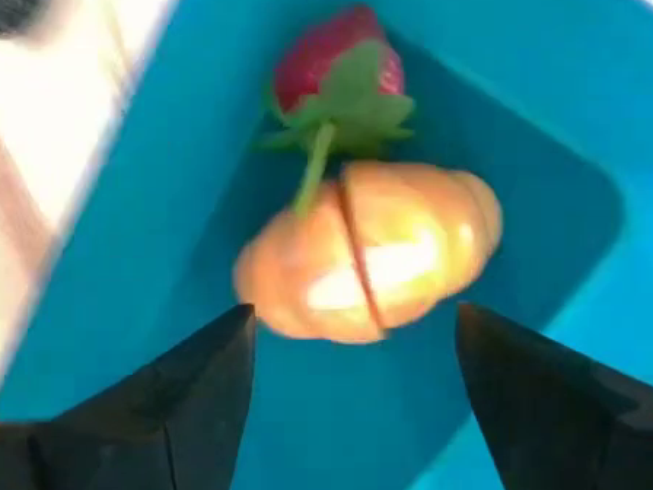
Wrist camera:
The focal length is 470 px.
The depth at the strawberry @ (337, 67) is 9.8 cm.
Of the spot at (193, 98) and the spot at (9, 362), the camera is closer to the spot at (193, 98).
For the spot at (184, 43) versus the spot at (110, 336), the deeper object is the spot at (110, 336).
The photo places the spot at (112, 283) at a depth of 15.0 cm.
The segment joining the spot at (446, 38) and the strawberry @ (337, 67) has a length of 4.4 cm.
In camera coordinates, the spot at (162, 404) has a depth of 6.1 cm.
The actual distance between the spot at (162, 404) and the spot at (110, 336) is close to 10.8 cm.
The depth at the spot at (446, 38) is 12.4 cm.
